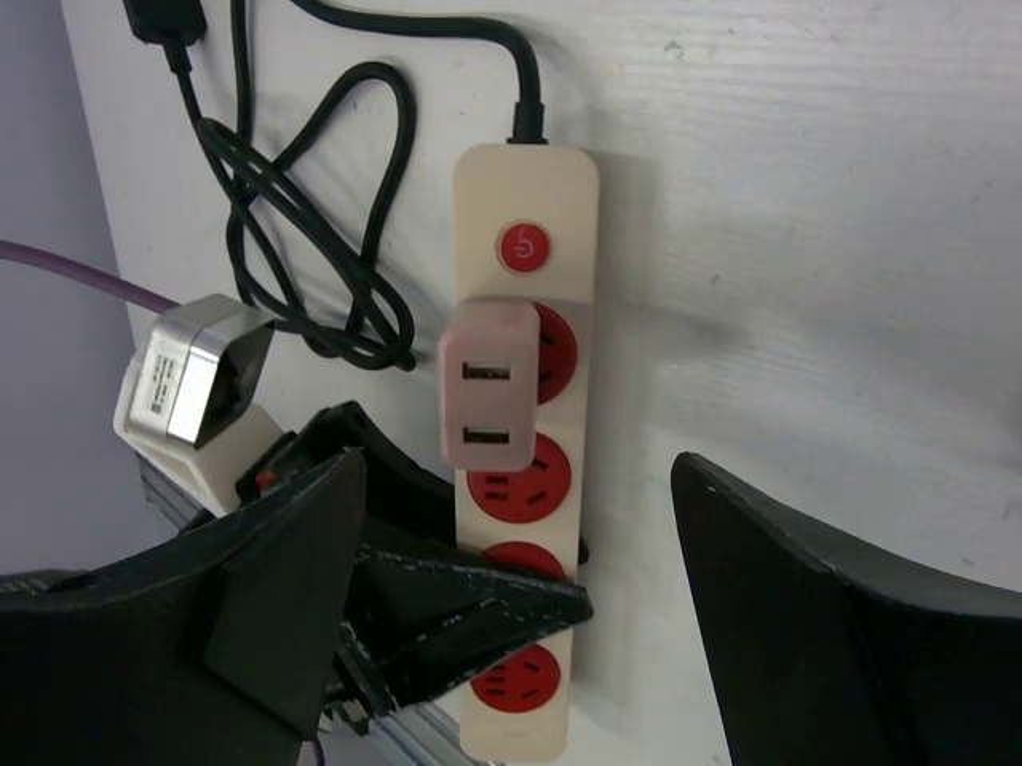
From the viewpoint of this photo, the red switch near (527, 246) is 7.6in away.
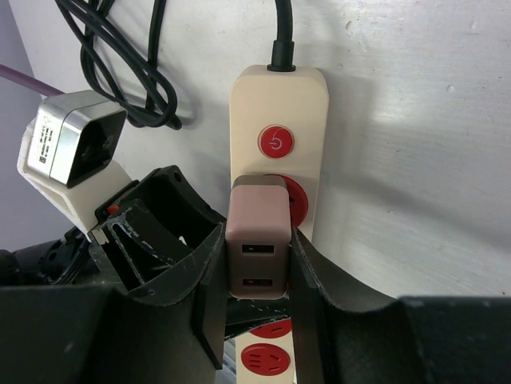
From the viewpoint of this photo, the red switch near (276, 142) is 5.8in away.
